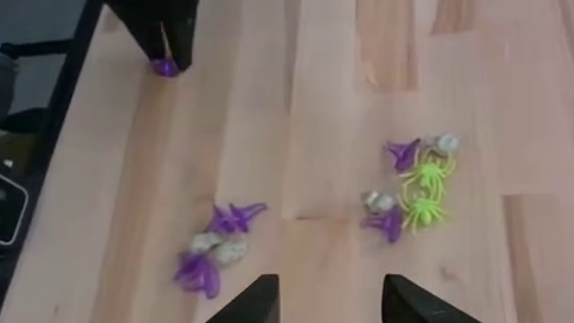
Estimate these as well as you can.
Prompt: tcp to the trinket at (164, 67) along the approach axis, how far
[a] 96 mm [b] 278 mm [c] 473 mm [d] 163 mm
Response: [b]

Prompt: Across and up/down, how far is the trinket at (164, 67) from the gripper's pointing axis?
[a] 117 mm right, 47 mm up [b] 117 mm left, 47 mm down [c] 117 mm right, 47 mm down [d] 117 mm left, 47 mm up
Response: [d]

